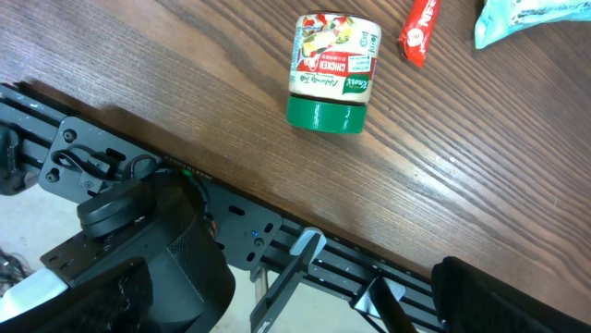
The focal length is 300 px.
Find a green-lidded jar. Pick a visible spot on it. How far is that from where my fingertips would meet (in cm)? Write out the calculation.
Where the fingertips would meet: at (292, 273), depth ≈ 9.5 cm
Green-lidded jar: at (337, 36), depth ≈ 20.9 cm
Forward = object depth - fingertip depth = 20.9 - 9.5 = 11.4 cm
Right of the fingertips ≈ 3.0 cm
Down from the fingertips ≈ -12.5 cm
Distance = √(forward² + right² + down²) = √(11.4² + 3.0² + (-12.5)²) = 17.2 cm
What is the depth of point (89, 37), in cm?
24.2
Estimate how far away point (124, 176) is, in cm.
25.0
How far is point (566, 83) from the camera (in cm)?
32.1
